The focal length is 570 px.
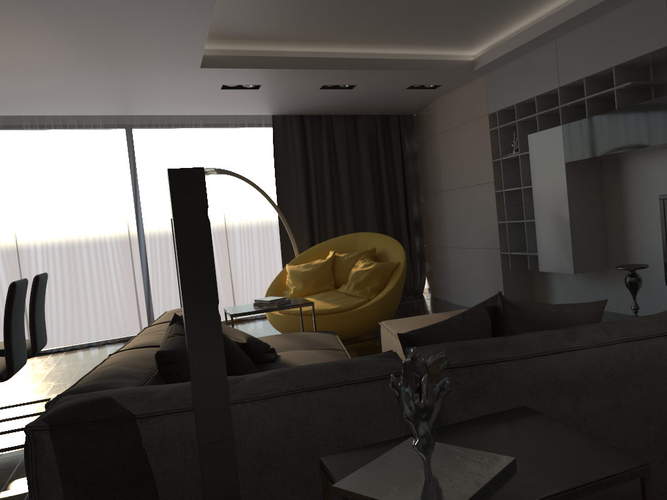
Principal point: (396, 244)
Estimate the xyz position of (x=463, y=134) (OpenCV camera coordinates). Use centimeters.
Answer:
(75, -123, 642)

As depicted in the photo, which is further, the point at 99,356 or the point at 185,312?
the point at 99,356

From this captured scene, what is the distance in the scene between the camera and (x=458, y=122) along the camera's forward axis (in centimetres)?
650

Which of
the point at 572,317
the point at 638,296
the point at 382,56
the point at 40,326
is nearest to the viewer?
the point at 572,317

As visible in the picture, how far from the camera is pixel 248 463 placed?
5.10 ft

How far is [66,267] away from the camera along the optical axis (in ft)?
20.8

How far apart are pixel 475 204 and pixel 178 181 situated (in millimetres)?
5325

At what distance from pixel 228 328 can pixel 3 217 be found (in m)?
4.59

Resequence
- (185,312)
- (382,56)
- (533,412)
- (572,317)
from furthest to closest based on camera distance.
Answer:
(382,56) → (572,317) → (533,412) → (185,312)

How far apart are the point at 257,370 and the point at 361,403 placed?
1295 millimetres

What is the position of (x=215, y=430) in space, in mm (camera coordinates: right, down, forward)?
(-383, 395, 1213)

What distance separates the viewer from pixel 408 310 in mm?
6926

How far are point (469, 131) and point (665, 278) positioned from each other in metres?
2.74

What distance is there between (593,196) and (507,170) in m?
1.04

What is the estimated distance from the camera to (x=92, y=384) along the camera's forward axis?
6.06ft

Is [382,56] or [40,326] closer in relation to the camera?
[40,326]

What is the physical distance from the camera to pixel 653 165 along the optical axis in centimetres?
451

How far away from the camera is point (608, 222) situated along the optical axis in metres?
5.02

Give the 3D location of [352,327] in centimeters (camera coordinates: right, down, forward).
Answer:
(-40, 74, 509)

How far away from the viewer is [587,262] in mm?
4996

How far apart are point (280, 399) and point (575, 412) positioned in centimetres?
89

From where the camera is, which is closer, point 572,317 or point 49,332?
point 572,317

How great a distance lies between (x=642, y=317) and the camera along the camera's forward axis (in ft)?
6.68
